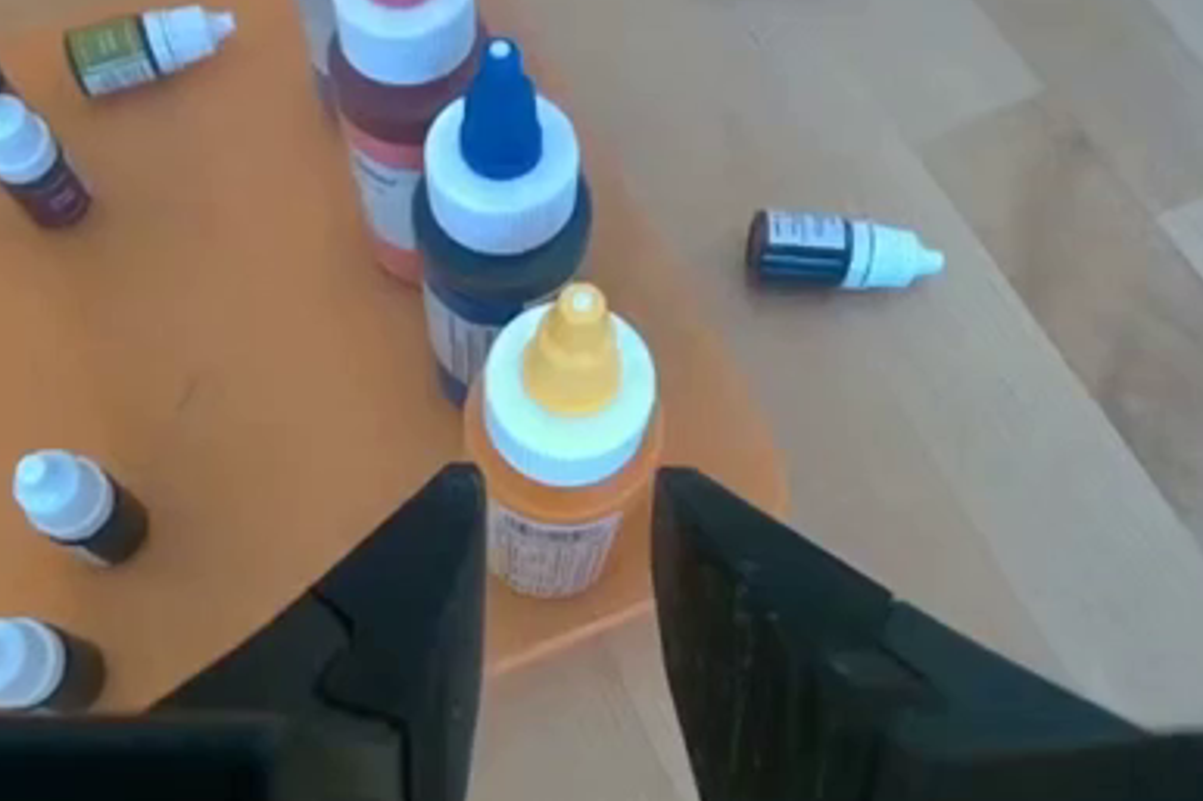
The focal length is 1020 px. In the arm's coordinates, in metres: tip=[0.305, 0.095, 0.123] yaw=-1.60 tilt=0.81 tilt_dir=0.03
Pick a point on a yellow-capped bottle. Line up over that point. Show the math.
Yellow-capped bottle: at (565, 441)
Spot straight below the gripper: (560, 701)
Offset right in the image ≈ 0.000 m
Offset up in the image ≈ 0.026 m
Image right, in the arm's axes = (cos(yaw), sin(yaw)) = (cos(-1.60), sin(-1.60)) = (-0.029, -1.000)
Image up, in the arm's axes = (-sin(yaw), cos(yaw)) = (1.000, -0.029)
Move = offset right × image right + offset up × image up = 0.000 × (-0.029, -1.000) + 0.026 × (1.000, -0.029) = (0.026, -0.001) m
New position = tip + move = (0.305, 0.095) + (0.026, -0.001) = (0.331, 0.094) m
Length of the move = √(0.026² + (-0.001)²) = 0.026 m
Already lined up (within 0.02 m)? 0.026 ≥ 0.02, so no
